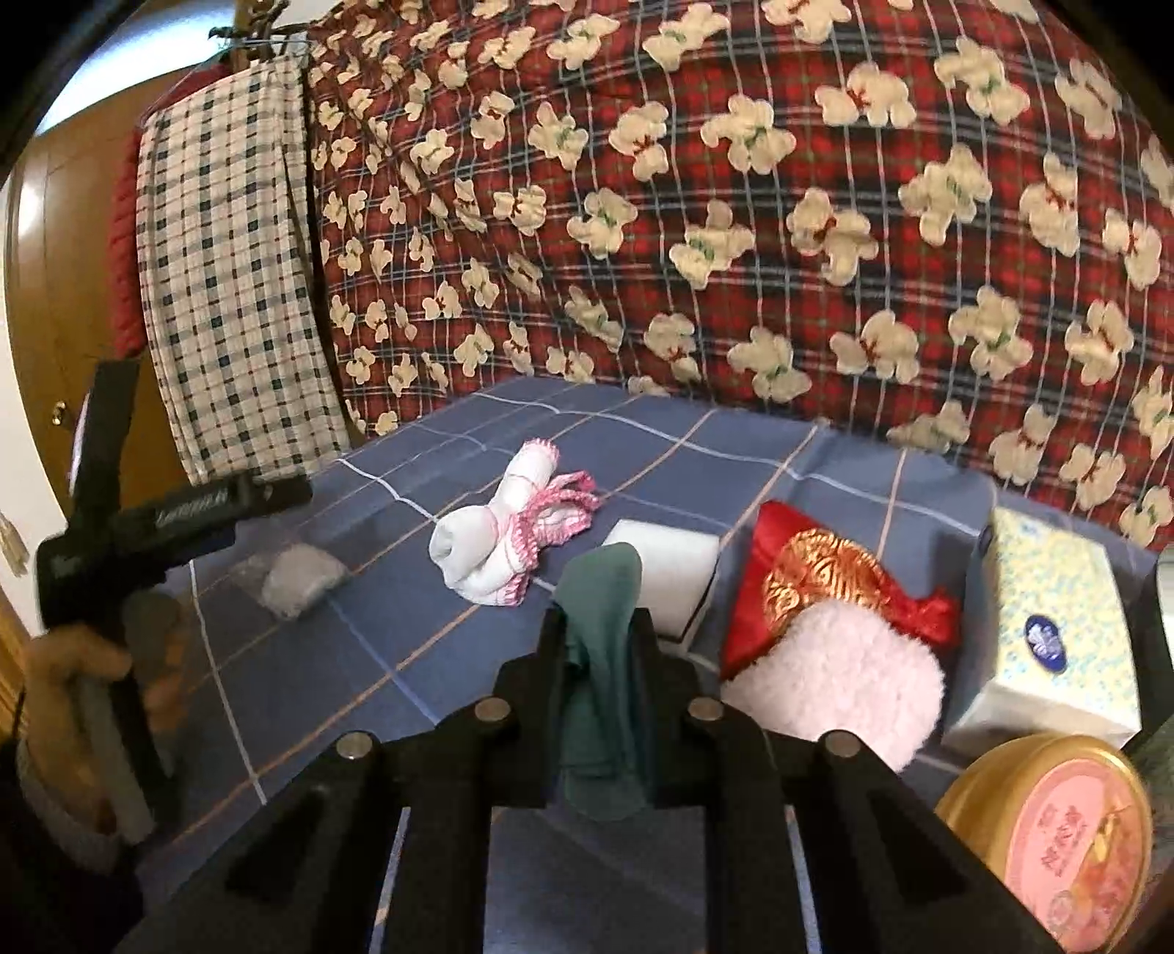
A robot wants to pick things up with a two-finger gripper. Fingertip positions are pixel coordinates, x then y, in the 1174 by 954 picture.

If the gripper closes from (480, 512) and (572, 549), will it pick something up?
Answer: Yes

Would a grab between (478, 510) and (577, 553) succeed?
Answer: Yes

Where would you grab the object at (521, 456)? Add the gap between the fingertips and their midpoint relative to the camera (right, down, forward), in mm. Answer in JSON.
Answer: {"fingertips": [[489, 494], [627, 496]], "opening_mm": 87, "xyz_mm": [-22, -6, 273]}

